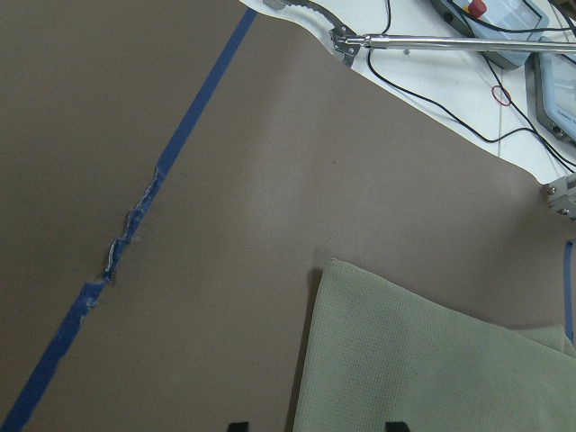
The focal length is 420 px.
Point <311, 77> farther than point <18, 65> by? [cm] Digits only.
10.7
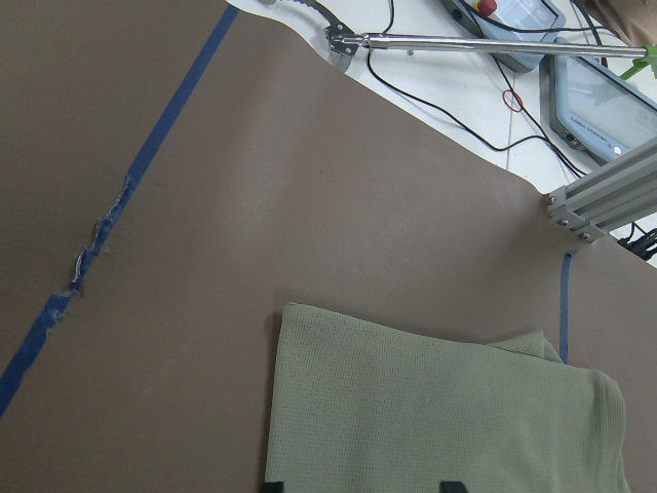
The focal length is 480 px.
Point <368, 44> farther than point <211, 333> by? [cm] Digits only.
30.4
